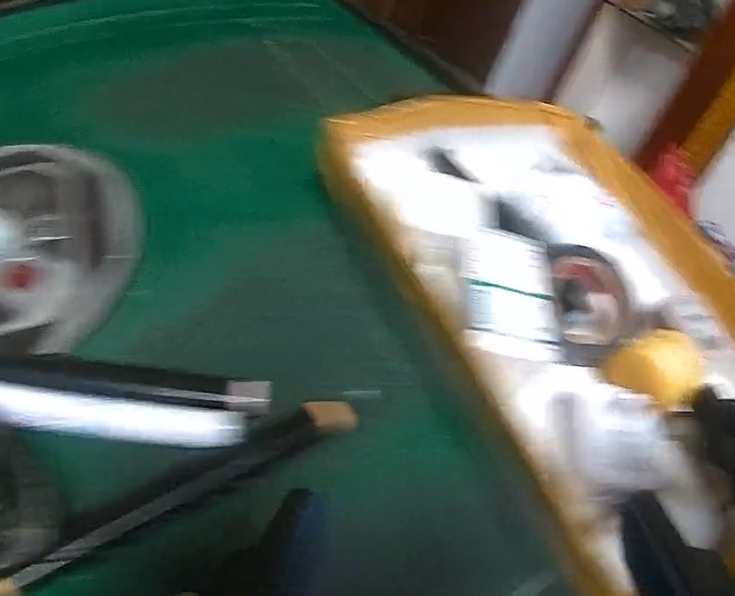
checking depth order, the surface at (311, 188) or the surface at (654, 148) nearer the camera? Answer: The surface at (311, 188)
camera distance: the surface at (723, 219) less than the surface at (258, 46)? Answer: No
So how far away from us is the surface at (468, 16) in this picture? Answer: ~142.7 centimetres
